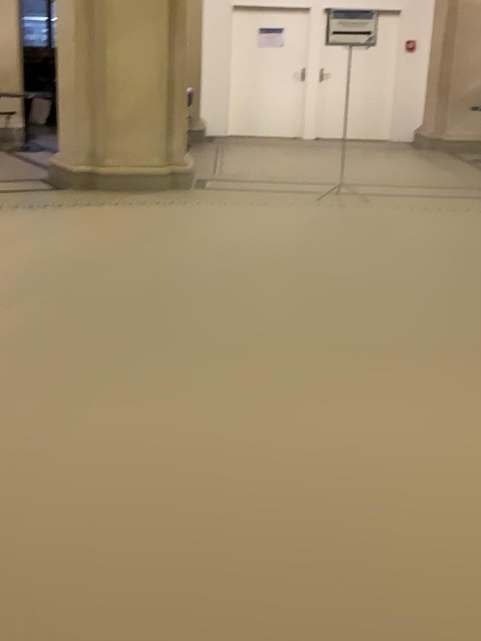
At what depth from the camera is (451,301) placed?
488 cm

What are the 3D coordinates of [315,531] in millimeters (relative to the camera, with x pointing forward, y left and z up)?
(2580, -219, -620)

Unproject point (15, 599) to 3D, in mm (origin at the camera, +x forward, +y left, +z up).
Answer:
(2208, 567, -704)

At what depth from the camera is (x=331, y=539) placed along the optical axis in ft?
8.35

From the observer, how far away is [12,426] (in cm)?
315

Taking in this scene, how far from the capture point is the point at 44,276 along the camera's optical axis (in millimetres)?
4955

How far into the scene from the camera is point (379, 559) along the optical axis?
2.46 m

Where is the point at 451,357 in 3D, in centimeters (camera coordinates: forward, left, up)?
(403, -98, -17)

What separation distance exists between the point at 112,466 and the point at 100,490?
0.16 m

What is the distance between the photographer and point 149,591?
2263 millimetres

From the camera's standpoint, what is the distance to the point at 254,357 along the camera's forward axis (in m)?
3.92

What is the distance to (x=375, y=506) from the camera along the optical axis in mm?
2725

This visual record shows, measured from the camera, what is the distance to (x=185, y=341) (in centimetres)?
408
